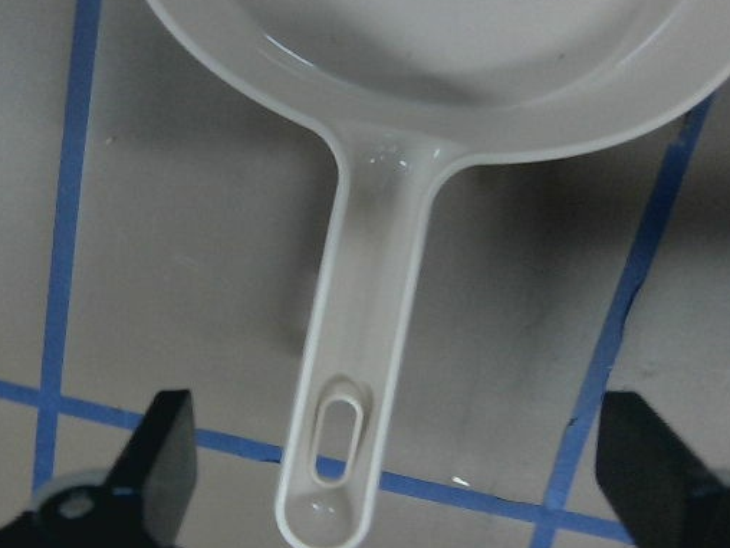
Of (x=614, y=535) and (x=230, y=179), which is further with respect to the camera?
(x=614, y=535)

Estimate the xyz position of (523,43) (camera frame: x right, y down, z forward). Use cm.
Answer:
(6.0, -8.8, 25.4)

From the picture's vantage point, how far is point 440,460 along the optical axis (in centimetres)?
30.0

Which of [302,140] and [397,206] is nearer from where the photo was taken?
[397,206]

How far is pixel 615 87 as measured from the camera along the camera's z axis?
24.8 cm

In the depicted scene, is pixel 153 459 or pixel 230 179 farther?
pixel 230 179

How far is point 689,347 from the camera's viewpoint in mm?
286

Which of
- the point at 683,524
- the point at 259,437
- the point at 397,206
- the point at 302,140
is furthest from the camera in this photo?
the point at 259,437

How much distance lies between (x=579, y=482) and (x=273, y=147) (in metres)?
0.200

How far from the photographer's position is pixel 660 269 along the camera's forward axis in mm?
281

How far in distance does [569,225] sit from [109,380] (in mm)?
214

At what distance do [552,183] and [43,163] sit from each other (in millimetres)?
217

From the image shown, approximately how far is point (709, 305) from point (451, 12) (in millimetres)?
161

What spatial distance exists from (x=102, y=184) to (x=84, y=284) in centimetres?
4.6

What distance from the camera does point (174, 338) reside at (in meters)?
0.296

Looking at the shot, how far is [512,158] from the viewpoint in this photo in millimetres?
236

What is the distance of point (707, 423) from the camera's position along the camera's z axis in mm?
292

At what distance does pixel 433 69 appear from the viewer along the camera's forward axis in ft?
0.846

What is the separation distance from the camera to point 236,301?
0.955 feet

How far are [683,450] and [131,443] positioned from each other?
9.6 centimetres

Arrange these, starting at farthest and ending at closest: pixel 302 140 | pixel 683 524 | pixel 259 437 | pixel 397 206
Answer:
pixel 259 437 > pixel 302 140 > pixel 397 206 > pixel 683 524

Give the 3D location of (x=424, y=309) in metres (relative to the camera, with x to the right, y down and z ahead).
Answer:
(0.026, 0.015, 0.287)

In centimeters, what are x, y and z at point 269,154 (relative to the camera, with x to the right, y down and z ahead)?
(-4.0, -5.0, 27.8)
